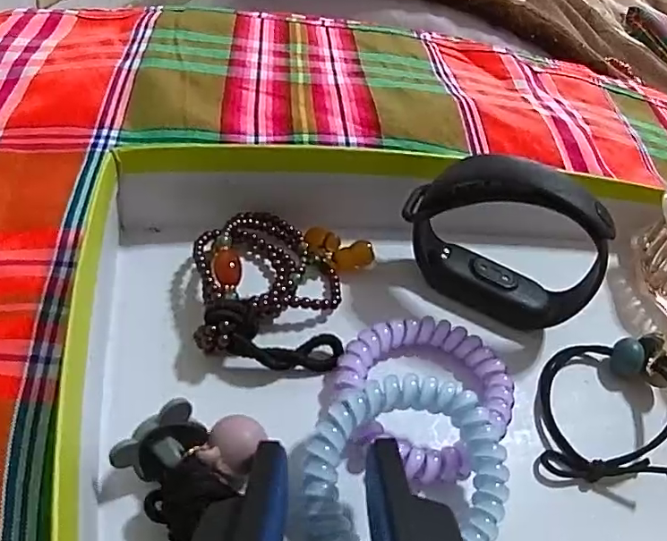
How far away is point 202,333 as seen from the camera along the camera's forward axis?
0.474 ft

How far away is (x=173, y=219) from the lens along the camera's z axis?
6.89 inches

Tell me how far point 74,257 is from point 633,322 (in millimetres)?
208

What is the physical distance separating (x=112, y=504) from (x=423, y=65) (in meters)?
0.26

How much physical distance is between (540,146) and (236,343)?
185 mm

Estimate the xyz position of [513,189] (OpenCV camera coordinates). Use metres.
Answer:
(0.051, -0.024, 0.150)

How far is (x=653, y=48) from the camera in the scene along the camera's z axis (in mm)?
623

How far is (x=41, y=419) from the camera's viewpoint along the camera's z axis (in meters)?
0.13

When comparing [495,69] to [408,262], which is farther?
[495,69]

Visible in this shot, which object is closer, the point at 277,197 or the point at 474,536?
the point at 474,536

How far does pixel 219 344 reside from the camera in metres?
0.14

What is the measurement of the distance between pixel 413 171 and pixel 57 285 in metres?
0.12

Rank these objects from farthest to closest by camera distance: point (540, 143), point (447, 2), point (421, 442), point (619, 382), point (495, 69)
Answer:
1. point (447, 2)
2. point (495, 69)
3. point (540, 143)
4. point (619, 382)
5. point (421, 442)

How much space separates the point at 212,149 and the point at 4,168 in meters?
0.09

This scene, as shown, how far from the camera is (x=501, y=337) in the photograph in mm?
177

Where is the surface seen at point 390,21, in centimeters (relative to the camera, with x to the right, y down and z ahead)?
(4.3, -18.9, 38.4)

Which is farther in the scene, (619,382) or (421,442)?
(619,382)

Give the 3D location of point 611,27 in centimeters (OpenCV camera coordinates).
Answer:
(33.3, -30.0, 55.8)

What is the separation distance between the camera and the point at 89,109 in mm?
213

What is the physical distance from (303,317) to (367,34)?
0.21m

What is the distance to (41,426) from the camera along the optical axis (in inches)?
5.04

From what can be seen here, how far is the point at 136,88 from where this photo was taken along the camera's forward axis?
0.23 m

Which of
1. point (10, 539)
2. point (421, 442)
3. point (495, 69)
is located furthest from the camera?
point (495, 69)
